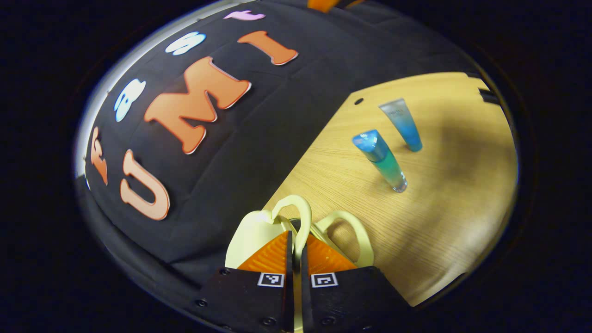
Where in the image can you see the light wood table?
[462, 208]

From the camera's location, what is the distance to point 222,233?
0.640 m

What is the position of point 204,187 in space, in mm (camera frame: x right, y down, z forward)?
(-403, 88, 557)

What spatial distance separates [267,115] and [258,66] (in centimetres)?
28.6

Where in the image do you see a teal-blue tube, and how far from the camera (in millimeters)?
(381, 159), 174 millimeters

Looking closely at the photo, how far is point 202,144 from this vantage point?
1.684ft

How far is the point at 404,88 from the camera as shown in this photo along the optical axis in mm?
351

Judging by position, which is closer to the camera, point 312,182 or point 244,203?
point 312,182

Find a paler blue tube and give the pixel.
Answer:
[403, 124]

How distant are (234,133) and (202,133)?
0.142 m

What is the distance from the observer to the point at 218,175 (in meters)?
0.576

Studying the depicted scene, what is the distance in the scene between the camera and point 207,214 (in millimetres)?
587

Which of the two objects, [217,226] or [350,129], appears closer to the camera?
[350,129]

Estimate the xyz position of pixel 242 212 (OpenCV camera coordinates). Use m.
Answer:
(-0.264, 0.242, 0.670)

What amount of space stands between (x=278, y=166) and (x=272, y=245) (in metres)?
0.599

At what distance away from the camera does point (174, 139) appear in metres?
0.446

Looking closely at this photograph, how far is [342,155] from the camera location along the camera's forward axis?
451 mm

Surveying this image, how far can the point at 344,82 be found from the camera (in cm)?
72.5

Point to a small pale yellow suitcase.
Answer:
(252, 233)

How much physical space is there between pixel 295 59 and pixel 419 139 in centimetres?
72.8

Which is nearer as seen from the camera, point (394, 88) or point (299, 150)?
point (394, 88)
